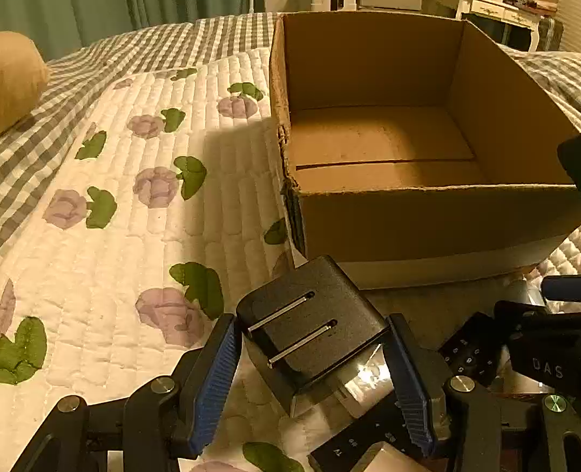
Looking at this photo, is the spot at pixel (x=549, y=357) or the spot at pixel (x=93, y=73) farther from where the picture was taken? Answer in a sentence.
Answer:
It would be the spot at pixel (x=93, y=73).
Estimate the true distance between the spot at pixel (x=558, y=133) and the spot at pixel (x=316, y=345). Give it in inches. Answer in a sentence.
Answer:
That's roughly 8.1 inches.
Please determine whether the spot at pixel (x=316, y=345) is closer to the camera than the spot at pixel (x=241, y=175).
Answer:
Yes
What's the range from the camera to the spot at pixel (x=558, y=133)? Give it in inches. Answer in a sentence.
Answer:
The camera is 6.3 inches from the spot at pixel (x=558, y=133).
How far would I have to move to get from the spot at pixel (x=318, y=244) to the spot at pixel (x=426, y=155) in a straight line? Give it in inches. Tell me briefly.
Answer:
~7.5 inches
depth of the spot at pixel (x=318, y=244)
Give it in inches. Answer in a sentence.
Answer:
It's 5.9 inches away.
